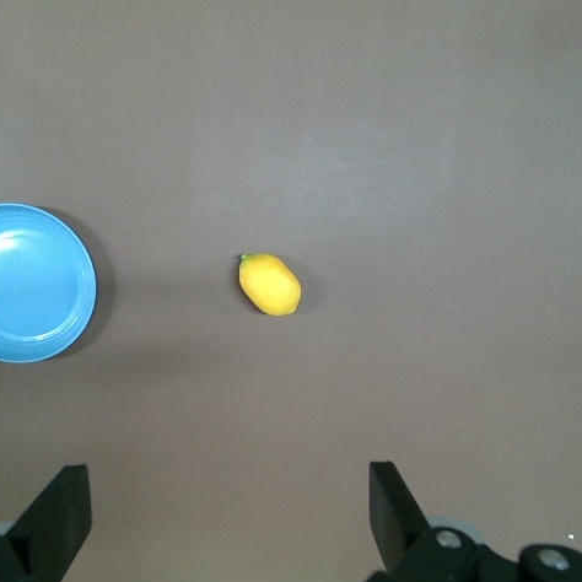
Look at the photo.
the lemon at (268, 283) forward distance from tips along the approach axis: 0.415 m
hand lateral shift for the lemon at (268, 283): Right: 0.022 m
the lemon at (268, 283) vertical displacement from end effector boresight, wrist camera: Up: 0.028 m
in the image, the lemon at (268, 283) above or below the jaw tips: Above
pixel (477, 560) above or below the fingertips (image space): Below
